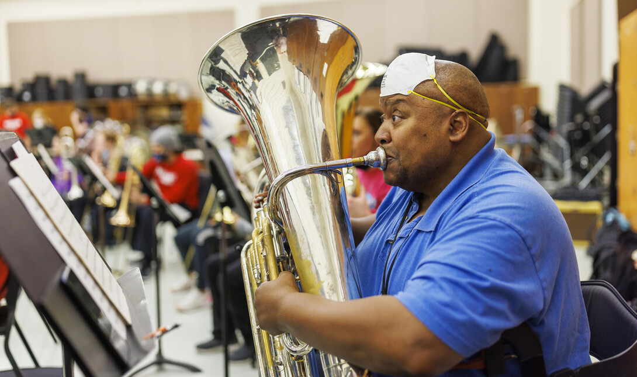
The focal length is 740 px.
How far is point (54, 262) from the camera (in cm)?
123.0
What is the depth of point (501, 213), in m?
1.30
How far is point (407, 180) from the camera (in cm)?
148.7
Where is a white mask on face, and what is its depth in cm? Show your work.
Location: (407, 73)
Edges: (380, 90), (434, 56)
Size in pixels = √((434 - 380)² + (90 - 56)²) = 64 px
Physical size ≈ 12.6 cm
Depth = focal length × physical size / size in pixels = 740 × 12.6 / 64 = 145.7 cm
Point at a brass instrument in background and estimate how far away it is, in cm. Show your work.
Location: (350, 114)
Edges: (345, 190), (363, 62)
Size in pixels = √((363 - 345)² + (190 - 62)²) = 129 px
Physical size ≈ 42.0 cm
Depth = focal length × physical size / size in pixels = 740 × 42.0 / 129 = 240.9 cm
